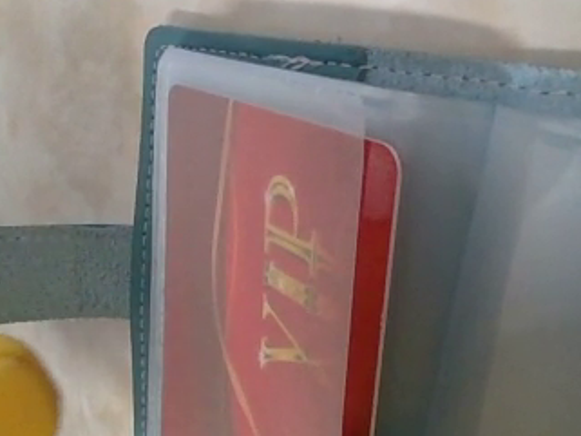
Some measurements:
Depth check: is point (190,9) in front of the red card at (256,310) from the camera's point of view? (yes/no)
No
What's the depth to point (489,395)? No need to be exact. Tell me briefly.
Along the camera's viewing axis, point (489,395) is 89mm out.
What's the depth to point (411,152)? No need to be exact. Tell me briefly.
Measured from the camera, point (411,152) is 87mm away.
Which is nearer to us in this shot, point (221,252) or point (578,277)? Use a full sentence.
Checking point (221,252) against point (578,277), the one with less depth is point (578,277).
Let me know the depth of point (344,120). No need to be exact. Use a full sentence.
Seen from the camera, point (344,120) lies at a depth of 88mm.
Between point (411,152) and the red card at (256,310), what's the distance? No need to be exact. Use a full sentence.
A straight line from point (411,152) to the red card at (256,310) would be 35mm long.
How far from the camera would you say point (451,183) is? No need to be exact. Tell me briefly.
Measured from the camera, point (451,183) is 88mm away.
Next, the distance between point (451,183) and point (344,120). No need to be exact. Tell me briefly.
The distance from point (451,183) to point (344,120) is 15mm.
